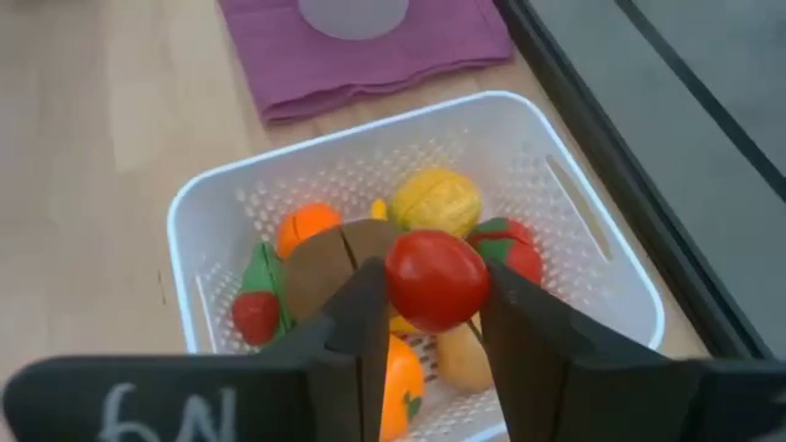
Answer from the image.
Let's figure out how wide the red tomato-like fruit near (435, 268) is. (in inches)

About 1.0 inches

